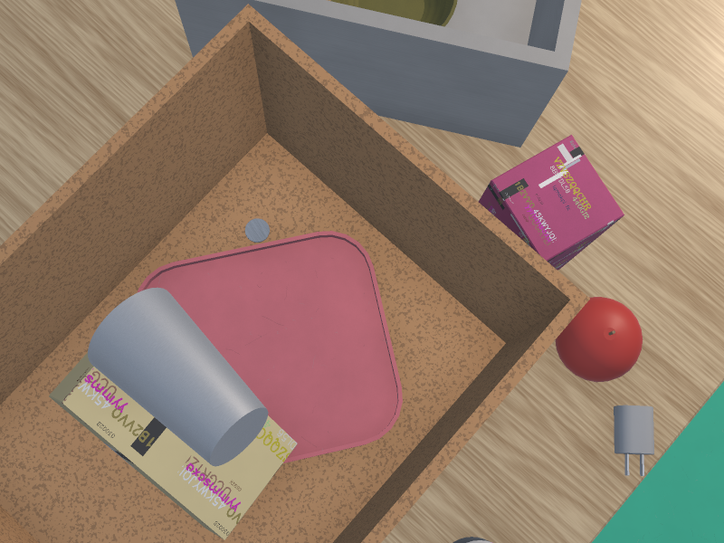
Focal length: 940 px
Prompt: Tell me the distance from the viewpoint to the cup at column 177, row 375.
Options: 0.605 metres | 1.043 metres
Response: 0.605 metres

Prompt: what is distance of the box at column 554, row 202 to the camera
Options: 0.444 metres | 0.967 metres | 0.655 metres
Response: 0.655 metres

Prompt: Please tell me the depth of the tray at column 299, row 334 as seen from the camera.
Options: 3.352 metres | 1.645 metres | 0.396 metres | 0.808 metres
Response: 0.808 metres

Prompt: Along the viewing direction, how far away is the surface at column 296, row 354?
Options: 0.228 metres | 0.122 metres | 0.428 metres | 0.804 metres
Response: 0.804 metres

Prompt: Guess how far the plug at column 633, row 433 is from the lens.
Options: 0.782 metres | 0.486 metres
Response: 0.782 metres

Prompt: What depth would a depth sensor at the camera report for the surface at column 51, row 406?
Options: 0.790 metres | 1.644 metres | 3.424 metres
Response: 0.790 metres

Prompt: Depth reading at the surface at column 163, row 435?
Options: 0.697 metres | 0.325 metres
Response: 0.697 metres

